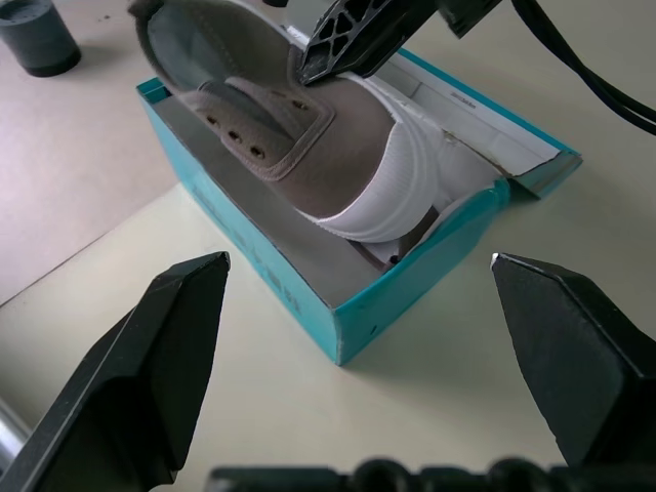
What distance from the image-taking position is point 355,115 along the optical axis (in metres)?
0.18

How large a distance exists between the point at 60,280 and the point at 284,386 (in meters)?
0.19

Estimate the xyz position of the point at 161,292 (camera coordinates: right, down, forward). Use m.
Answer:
(-0.030, 0.008, 0.073)

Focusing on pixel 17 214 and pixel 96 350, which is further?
pixel 17 214

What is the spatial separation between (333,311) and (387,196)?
56 mm

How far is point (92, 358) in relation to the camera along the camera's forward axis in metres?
0.06

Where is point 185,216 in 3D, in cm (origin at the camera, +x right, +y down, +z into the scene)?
(-11.5, -2.7, 32.3)

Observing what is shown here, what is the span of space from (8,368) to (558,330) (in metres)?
0.31

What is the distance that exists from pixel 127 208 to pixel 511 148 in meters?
0.31

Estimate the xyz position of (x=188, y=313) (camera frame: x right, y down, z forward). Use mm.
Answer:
(-26, 12, 74)

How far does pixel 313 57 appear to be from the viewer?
199 mm

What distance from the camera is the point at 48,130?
1.284ft

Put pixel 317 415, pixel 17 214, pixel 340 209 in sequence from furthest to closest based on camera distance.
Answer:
pixel 17 214
pixel 317 415
pixel 340 209

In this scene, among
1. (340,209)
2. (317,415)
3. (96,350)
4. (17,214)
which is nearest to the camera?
(96,350)

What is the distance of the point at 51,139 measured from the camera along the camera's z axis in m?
0.38

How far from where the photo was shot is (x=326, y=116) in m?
0.18

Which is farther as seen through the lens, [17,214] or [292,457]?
[17,214]

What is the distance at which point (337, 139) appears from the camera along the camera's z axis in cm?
18.2

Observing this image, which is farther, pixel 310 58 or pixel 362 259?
pixel 362 259

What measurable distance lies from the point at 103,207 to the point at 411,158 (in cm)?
27.7

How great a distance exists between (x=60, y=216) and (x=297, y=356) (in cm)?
23.5

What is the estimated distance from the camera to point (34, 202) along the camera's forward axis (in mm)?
339

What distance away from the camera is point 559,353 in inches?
2.95
